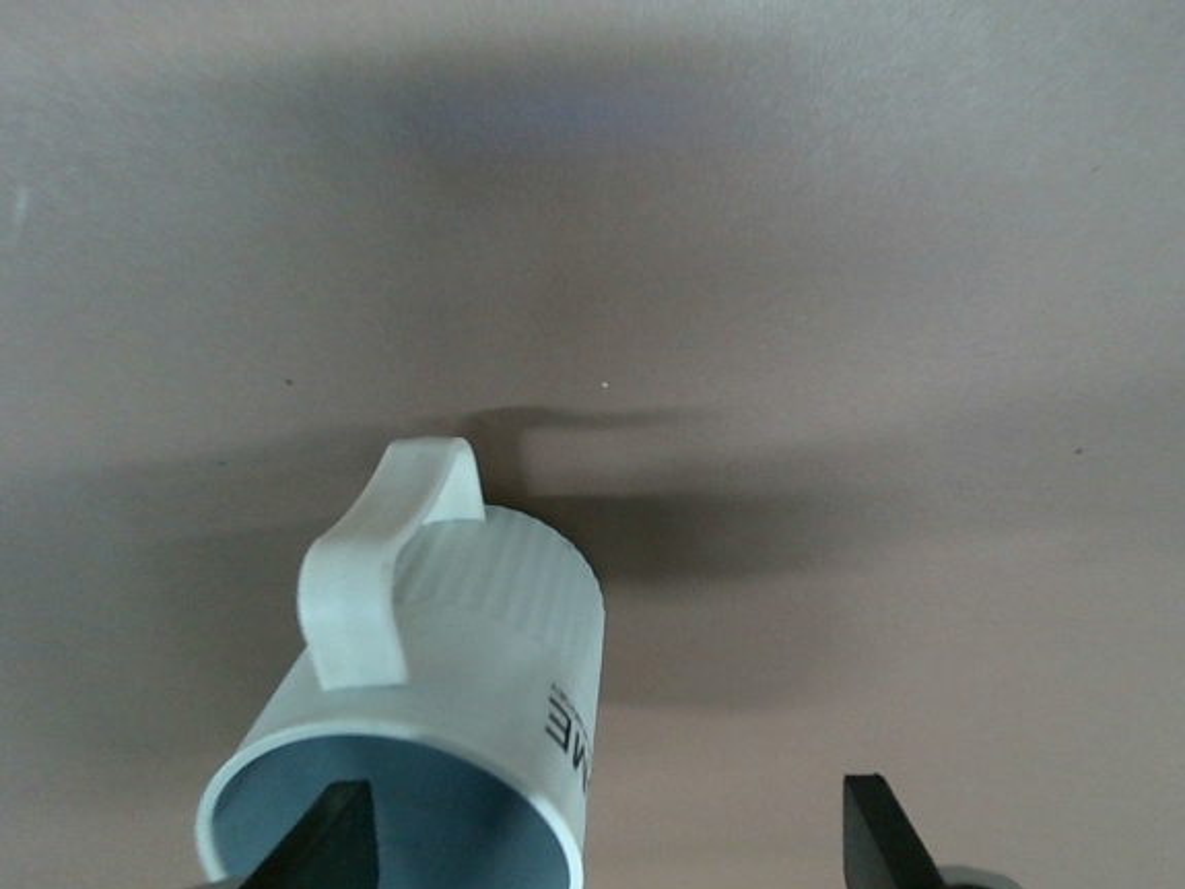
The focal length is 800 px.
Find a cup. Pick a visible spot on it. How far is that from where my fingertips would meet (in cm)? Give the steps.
Where the fingertips would meet: pixel (612, 788), depth ≈ 16.4 cm
Cup: pixel (442, 685), depth ≈ 16.9 cm
Ahead = object depth - fingertip depth = 16.9 - 16.4 = 0.5 cm
Right of the fingertips ≈ -3.6 cm
Down from the fingertips ≈ -2.0 cm
Total distance = √(ahead² + right² + down²) = √(0.5² + (-3.6)² + (-2.0)²) = 4.1 cm
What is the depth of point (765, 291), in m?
0.21
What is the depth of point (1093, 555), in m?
0.24
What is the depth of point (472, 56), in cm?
18.3
